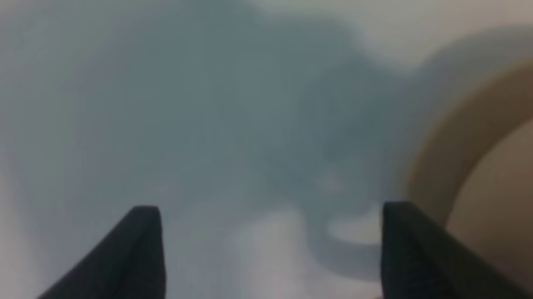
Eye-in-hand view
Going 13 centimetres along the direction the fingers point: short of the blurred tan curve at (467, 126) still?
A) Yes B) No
B
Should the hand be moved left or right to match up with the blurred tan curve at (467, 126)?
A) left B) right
B
